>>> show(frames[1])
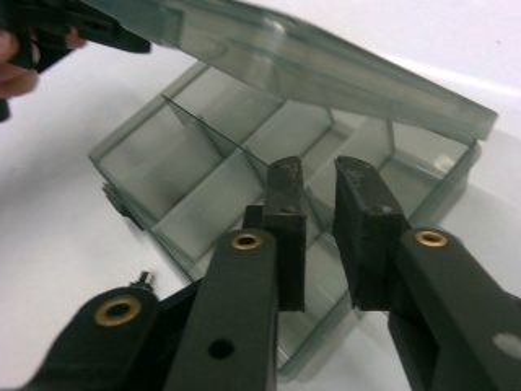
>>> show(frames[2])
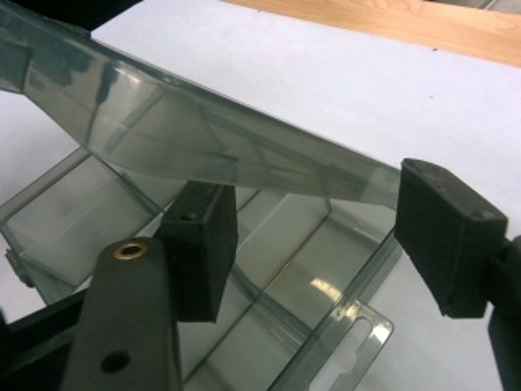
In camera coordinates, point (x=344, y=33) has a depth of 12.2 inches.
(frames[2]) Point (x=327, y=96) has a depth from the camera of 10.4 inches.
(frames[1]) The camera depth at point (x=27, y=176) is 13.4 inches.
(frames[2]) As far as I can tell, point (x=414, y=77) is 9.9 inches from the camera.
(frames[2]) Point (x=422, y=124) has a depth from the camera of 8.7 inches.
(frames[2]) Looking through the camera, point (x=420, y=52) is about 10.4 inches away.
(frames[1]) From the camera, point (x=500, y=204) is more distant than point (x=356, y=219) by 3.2 inches.
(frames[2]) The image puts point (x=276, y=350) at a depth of 6.5 inches.
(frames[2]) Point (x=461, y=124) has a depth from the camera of 8.3 inches.
